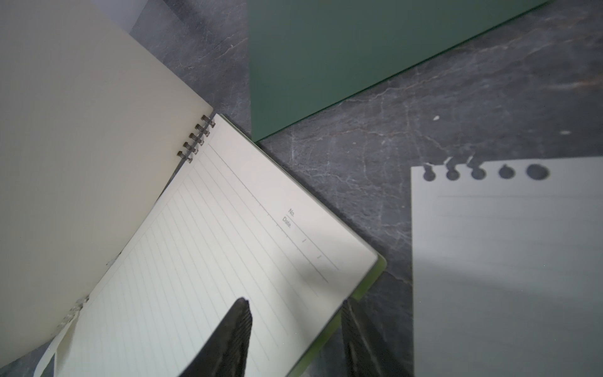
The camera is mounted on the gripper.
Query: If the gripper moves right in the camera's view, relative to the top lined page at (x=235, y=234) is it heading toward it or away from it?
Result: away from it
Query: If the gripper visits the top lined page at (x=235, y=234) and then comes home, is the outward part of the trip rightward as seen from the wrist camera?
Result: no
